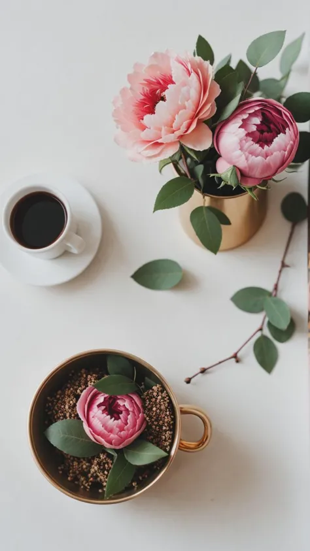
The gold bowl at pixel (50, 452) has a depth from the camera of 82.7 centimeters.
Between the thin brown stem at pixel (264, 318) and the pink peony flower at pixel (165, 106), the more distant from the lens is the thin brown stem.
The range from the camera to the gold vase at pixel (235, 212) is 81.8 centimeters.
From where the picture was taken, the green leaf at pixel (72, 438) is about 78.8 centimeters away.
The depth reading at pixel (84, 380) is 82.5 centimeters.
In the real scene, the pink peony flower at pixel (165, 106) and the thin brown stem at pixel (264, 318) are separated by 29.1 centimeters, point to point.
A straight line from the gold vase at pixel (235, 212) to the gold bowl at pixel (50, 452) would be 29.1 centimeters long.
